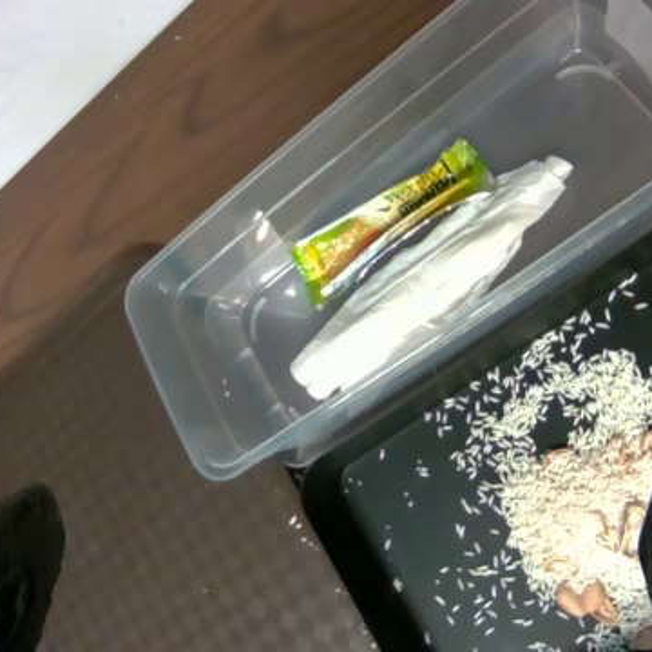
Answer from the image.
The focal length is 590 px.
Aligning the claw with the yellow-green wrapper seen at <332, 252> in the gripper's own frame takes 1 centimetre to the left and 4 centimetres down.
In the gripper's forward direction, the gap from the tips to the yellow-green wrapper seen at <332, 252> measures 29 centimetres.
